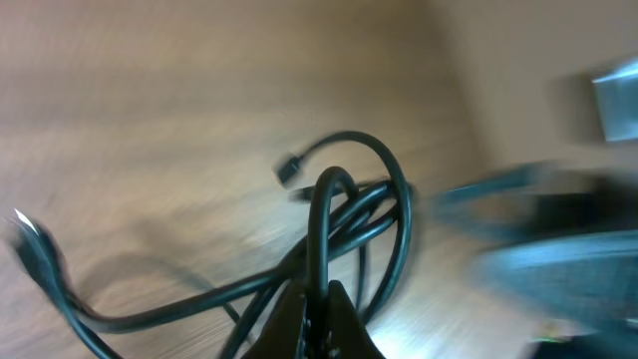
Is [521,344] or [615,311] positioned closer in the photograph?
[615,311]

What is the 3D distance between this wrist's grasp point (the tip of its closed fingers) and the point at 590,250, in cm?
11.6

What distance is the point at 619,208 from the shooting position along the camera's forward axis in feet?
0.479

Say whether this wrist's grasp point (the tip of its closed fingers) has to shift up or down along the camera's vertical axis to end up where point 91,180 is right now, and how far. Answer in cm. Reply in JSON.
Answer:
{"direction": "up", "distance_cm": 3.3}

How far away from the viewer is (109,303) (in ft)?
0.852

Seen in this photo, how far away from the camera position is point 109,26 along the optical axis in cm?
30.8

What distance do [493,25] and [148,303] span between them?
800mm

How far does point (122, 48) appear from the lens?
1.021 ft

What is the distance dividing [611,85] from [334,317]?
7.46 inches

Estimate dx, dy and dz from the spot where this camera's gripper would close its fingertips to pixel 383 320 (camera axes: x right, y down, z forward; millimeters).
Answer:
(87, 156, 341)

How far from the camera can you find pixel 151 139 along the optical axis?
0.309 m

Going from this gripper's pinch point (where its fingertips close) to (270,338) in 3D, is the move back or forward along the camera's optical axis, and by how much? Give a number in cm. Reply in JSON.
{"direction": "back", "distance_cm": 3.5}

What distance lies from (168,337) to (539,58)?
780 millimetres

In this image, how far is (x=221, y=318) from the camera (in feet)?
1.017

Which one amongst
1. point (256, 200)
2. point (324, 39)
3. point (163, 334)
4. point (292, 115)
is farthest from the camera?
point (324, 39)

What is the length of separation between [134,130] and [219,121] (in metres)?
0.087

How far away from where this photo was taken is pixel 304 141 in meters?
0.423

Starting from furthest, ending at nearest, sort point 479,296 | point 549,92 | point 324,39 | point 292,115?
point 549,92, point 479,296, point 324,39, point 292,115

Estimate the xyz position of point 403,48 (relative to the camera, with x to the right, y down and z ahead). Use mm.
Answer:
(163, -258, 630)

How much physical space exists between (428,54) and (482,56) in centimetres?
13.9

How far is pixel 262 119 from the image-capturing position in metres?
0.392

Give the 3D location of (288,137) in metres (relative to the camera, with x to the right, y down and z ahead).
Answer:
(-0.039, -0.055, 0.410)

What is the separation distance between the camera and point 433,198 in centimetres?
57.5

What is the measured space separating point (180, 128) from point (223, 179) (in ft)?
0.219

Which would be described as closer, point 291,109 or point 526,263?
point 526,263

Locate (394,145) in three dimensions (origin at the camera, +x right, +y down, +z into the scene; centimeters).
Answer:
(12.4, -5.9, 54.0)

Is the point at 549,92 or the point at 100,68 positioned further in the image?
the point at 549,92
